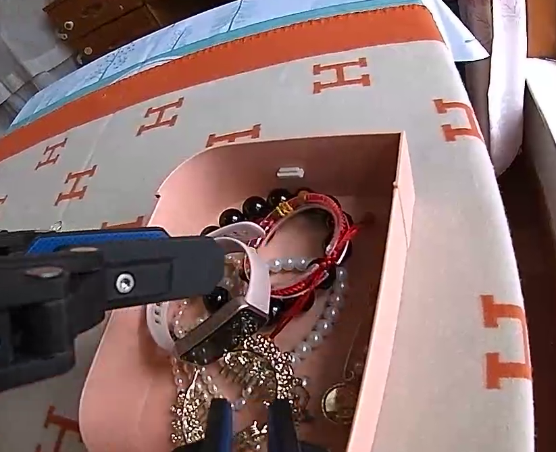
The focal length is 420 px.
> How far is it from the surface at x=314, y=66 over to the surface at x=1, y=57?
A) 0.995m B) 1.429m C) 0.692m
B
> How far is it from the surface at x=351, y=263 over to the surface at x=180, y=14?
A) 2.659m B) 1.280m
B
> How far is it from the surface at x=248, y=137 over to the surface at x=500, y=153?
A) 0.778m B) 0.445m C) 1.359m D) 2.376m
A
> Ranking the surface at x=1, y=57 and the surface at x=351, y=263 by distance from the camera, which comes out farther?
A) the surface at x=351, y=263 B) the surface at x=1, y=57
B
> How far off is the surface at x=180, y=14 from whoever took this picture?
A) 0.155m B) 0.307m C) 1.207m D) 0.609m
C
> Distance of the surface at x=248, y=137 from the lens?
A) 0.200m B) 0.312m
B
